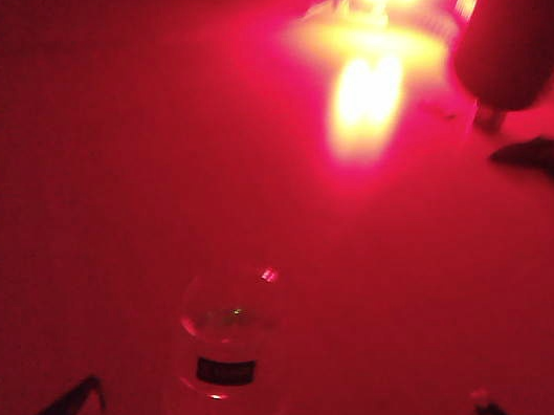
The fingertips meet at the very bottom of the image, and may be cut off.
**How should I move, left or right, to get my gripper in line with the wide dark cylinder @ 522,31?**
Right.

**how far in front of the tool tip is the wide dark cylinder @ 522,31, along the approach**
0.180 m.

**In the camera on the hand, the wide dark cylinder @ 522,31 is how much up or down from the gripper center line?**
0.043 m up.

